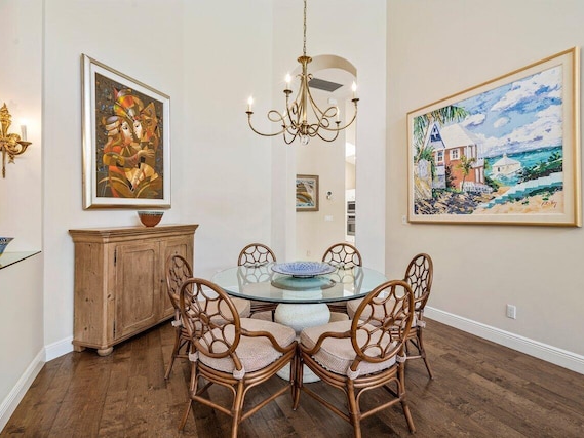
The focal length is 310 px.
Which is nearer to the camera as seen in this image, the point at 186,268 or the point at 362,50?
the point at 186,268

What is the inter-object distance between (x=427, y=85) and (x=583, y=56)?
4.53 feet

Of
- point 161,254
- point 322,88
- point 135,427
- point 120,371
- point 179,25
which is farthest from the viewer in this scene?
point 322,88

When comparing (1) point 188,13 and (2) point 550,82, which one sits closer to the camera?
(2) point 550,82

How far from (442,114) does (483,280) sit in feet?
5.72

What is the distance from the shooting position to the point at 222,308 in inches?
93.2

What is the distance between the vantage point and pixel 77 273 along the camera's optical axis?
2679mm

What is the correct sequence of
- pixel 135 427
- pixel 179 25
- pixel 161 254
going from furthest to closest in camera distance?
pixel 179 25 > pixel 161 254 > pixel 135 427

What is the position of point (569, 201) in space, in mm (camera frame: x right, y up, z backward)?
(2105, 132, -2257)

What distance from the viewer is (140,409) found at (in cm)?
190

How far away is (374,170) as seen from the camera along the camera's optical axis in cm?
396

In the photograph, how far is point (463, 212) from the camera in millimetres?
3029

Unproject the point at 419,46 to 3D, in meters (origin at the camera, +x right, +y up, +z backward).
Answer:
(1.46, 1.97, -3.46)

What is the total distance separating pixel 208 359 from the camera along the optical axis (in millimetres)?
1643

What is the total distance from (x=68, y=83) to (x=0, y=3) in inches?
23.6

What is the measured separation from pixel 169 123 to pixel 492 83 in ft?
11.1

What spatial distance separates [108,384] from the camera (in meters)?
2.19

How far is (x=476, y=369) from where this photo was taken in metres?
2.31

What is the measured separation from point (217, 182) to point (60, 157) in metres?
1.73

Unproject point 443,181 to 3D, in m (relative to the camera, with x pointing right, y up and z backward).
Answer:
(1.62, 0.40, -3.21)

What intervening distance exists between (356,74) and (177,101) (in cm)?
232

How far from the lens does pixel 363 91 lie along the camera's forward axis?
399cm

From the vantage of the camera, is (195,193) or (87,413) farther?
(195,193)
